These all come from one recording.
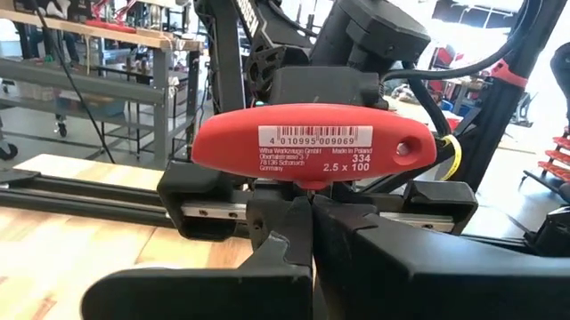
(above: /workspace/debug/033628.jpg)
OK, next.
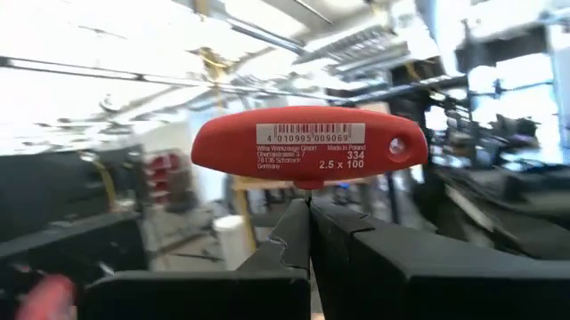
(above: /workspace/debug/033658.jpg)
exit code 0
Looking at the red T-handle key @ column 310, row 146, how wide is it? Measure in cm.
2.9 cm
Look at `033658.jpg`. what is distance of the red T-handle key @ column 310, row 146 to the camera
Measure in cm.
10.1 cm
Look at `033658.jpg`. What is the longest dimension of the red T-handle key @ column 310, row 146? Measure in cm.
8.3 cm
